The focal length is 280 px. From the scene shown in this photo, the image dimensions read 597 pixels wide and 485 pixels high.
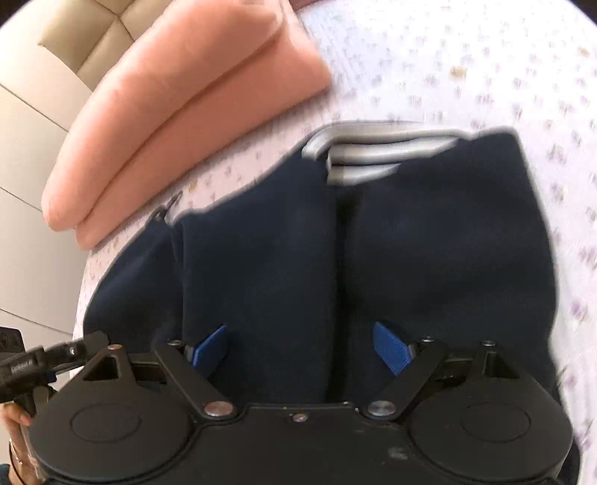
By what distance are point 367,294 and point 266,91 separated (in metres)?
0.239

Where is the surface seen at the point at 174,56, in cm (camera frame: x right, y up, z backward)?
(-13.1, 20.2, -19.7)

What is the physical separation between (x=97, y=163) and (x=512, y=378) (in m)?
0.458

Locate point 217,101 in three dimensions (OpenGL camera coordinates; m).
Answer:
(-0.097, 0.175, -0.260)

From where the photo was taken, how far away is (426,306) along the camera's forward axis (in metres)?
0.116

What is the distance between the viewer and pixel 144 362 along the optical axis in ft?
0.248

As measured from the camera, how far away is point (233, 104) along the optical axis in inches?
10.41

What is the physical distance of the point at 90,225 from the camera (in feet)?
1.327

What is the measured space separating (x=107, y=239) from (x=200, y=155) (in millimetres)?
345

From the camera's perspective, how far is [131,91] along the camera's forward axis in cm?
21.8

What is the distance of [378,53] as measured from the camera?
0.243 meters

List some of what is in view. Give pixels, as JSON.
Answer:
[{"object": "beige padded headboard", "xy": [84, 31]}]

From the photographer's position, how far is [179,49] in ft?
0.628

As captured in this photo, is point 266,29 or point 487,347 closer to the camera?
point 487,347

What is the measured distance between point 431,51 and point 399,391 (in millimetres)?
314

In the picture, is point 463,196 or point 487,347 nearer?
point 487,347

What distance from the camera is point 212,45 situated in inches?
7.65

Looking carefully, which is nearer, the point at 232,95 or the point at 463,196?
the point at 463,196
